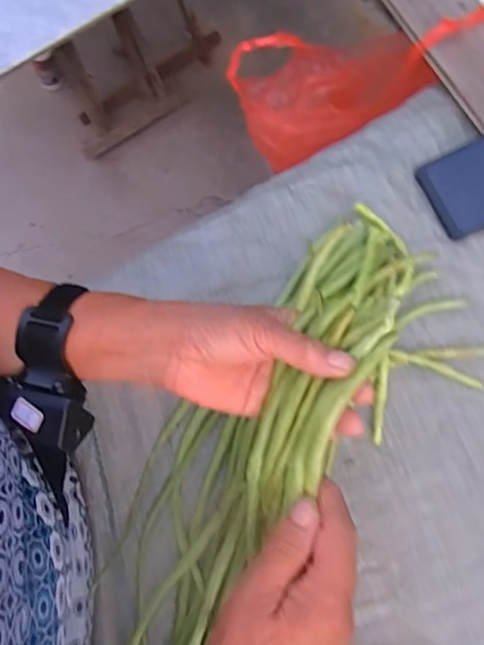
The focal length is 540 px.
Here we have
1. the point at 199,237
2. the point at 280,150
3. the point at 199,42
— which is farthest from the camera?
the point at 199,42

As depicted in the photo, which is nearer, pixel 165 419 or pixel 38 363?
pixel 38 363

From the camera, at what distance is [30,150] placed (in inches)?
51.50

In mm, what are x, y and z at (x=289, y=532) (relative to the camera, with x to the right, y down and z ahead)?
(26, 121, 343)

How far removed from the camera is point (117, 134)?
4.167ft

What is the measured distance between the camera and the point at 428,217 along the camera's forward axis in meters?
0.530

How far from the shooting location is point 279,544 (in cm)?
34.1

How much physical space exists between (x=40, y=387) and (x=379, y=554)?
304 millimetres

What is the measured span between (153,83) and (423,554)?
1148 mm

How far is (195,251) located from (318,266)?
11.6cm

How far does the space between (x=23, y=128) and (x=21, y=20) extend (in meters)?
0.561

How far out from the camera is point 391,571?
1.550ft

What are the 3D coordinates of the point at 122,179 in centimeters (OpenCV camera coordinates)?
(-30.0, -36.1, 130.0)

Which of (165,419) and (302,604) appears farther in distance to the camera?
(165,419)

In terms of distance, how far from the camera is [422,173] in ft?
1.722

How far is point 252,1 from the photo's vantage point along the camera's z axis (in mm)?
1442

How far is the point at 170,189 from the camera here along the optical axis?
1.312 metres

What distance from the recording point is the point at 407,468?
487 millimetres

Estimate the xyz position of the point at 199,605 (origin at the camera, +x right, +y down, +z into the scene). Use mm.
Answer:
(-36, 215, 446)

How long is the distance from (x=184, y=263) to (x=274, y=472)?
22.3 centimetres

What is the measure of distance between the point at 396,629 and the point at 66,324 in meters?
0.345

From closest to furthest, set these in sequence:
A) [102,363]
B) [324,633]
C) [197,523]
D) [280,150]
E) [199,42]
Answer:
[324,633] → [102,363] → [197,523] → [280,150] → [199,42]

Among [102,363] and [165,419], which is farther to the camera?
[165,419]
